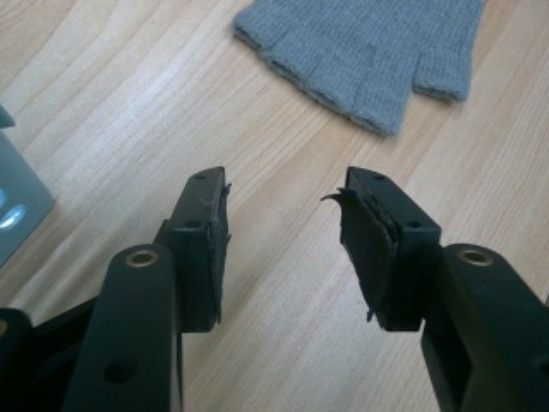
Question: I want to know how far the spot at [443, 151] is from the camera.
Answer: Roughly 18.3 cm

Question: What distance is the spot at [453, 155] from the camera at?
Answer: Roughly 18.4 cm

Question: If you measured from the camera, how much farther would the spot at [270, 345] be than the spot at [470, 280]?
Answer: Roughly 6.9 cm

